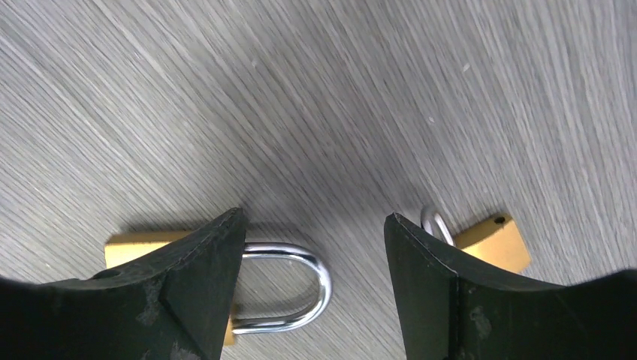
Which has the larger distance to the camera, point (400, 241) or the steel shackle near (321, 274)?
The steel shackle near (321, 274).
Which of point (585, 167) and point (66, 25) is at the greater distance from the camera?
Point (585, 167).
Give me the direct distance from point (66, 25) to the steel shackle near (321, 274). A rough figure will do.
148 mm.
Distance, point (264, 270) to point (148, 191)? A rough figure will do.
67 mm.
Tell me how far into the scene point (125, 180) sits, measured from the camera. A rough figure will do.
140 mm.
